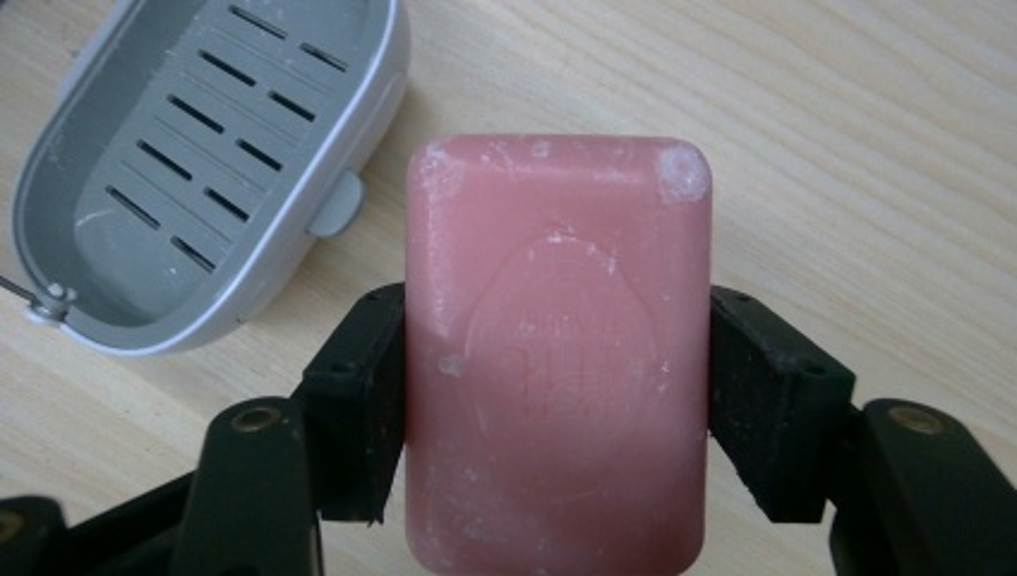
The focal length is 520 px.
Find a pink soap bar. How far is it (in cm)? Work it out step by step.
Pixel: (560, 226)
Edge pixels: (408, 355), (706, 355)
Size in the image = 706 − 408 = 298 px
Real size ≈ 4.9 cm
Distance from the camera = focal length × real size / size in the image = 520 × 4.9 / 298 = 8.6 cm
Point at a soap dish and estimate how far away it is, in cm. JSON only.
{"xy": [231, 99], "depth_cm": 14.8}
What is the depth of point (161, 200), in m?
0.147
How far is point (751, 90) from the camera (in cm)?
18.6
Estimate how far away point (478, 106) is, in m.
0.186
